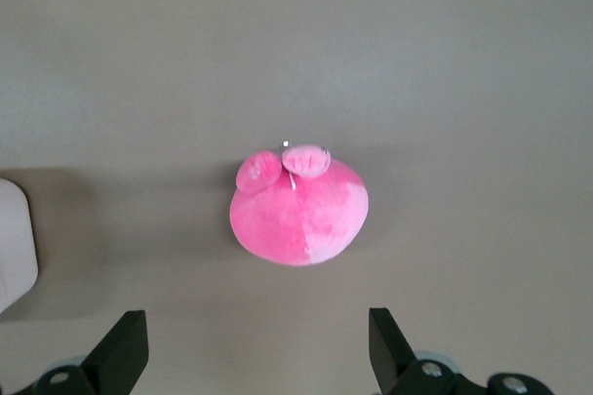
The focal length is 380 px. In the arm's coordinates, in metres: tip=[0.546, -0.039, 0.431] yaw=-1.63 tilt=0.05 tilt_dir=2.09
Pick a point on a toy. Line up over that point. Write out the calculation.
Toy: at (301, 207)
Where the gripper would land: (282, 193)
Offset right in the picture: about 0.023 m
Offset up in the picture: about -0.016 m
Picture right, in the arm's axes = (cos(yaw), sin(yaw)) = (cos(-1.63), sin(-1.63)) = (-0.059, -0.998)
Picture up, in the arm's axes = (-sin(yaw), cos(yaw)) = (0.998, -0.059)
Move = offset right * picture right + offset up * picture up = 0.023 * (-0.059, -0.998) + (-0.016) * (0.998, -0.059) = (-0.017, -0.022) m
Goal = tip + move = (0.546, -0.039) + (-0.017, -0.022) = (0.529, -0.061) m
Distance to move = sqrt((-0.017)^2 + (-0.022)^2) = 0.028 m
Lined up before the move (within 0.02 m)? 0.028 >= 0.02, so no
